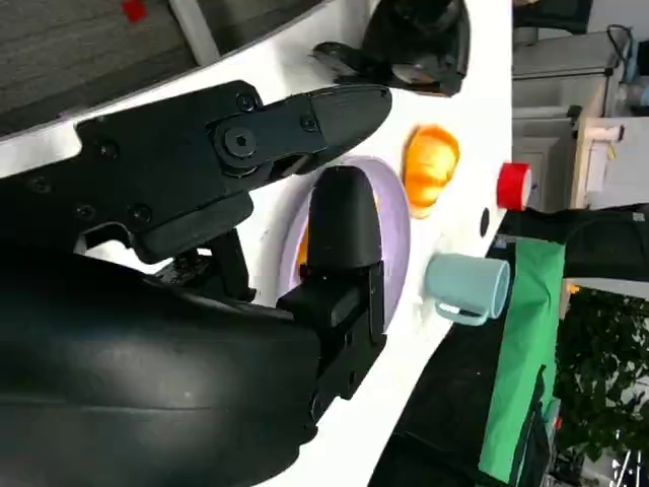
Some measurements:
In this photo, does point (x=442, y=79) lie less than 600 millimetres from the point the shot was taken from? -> Yes.
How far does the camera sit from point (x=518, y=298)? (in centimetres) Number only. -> 103.4
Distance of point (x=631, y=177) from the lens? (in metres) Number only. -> 1.920
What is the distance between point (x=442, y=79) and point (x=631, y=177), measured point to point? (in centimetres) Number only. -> 218.9
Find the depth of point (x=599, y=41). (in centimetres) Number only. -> 218.5
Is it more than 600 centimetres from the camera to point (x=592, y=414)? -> No.
